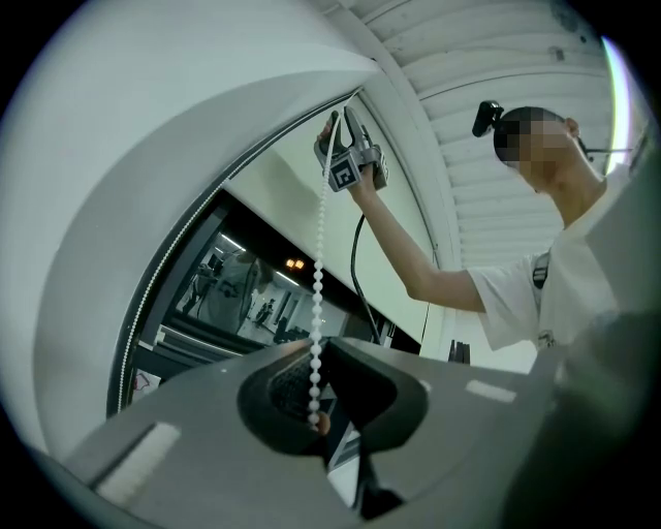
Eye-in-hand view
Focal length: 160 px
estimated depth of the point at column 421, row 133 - 0.767 m.
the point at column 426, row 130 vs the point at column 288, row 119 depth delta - 0.402 m.
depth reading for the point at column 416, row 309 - 0.959 m.
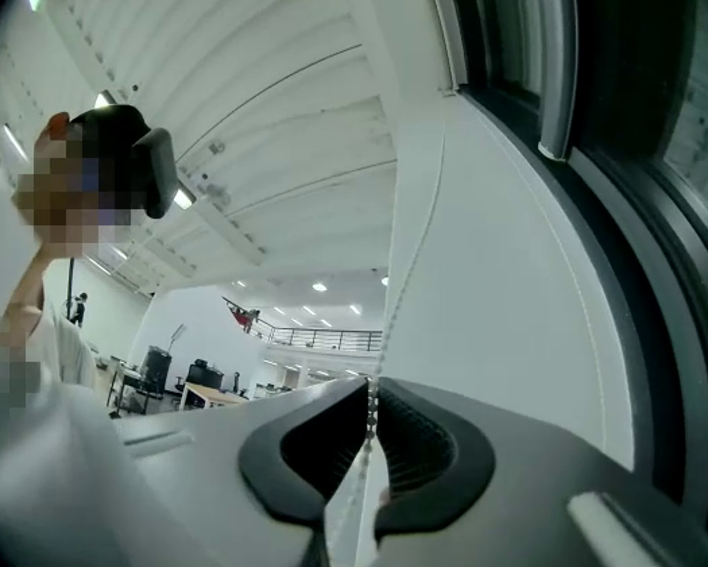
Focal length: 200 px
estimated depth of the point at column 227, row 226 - 1.855 m.
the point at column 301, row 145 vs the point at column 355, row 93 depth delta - 0.315 m.
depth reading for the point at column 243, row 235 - 2.022 m.
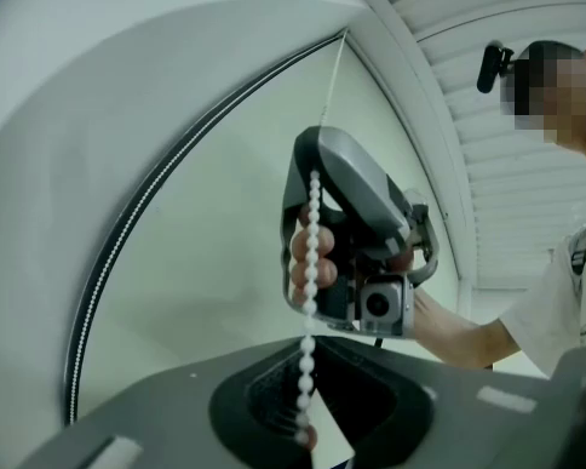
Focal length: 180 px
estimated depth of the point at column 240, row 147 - 0.313 m.
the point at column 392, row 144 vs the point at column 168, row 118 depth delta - 0.517 m.
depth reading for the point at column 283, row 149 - 0.368 m.
